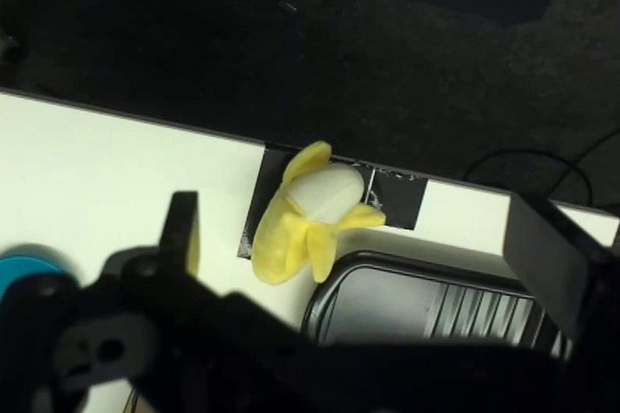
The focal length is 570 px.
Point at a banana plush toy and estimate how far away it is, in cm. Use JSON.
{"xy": [315, 208], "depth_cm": 45.3}
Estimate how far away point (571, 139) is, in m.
1.306
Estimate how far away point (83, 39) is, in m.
1.287
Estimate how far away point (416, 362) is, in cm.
9.1
